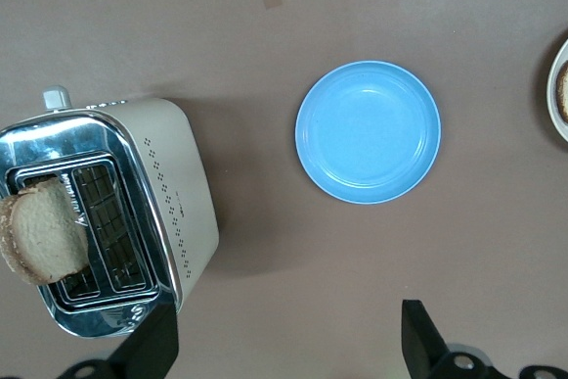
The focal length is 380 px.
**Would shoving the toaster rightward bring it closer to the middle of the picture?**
Yes.

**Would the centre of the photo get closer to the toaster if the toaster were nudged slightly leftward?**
No.

